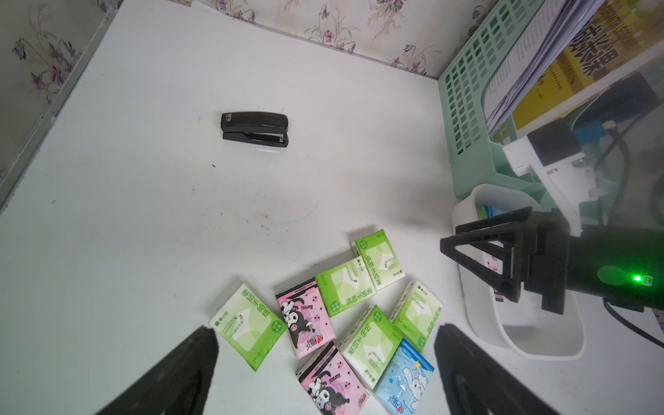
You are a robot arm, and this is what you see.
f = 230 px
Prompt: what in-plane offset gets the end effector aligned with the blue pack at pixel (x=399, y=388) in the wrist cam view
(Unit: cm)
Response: 8.8 cm right, 22.4 cm down

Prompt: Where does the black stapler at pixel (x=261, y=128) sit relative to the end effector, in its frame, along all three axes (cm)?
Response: 10.3 cm left, 2.3 cm up, 31.1 cm forward

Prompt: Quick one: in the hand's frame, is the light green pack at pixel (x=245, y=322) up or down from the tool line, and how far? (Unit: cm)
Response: 14.4 cm down

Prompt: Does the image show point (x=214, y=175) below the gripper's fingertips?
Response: no

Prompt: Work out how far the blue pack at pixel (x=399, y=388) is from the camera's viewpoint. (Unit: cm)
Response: 28.1 cm

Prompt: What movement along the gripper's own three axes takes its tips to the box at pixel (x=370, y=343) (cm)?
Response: 5.3 cm right, 18.8 cm down, 12.4 cm forward

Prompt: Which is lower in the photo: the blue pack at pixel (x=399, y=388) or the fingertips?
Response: the blue pack at pixel (x=399, y=388)

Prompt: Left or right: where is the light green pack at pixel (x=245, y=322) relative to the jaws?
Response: left

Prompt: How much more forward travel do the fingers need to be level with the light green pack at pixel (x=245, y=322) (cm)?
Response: 11.8 cm

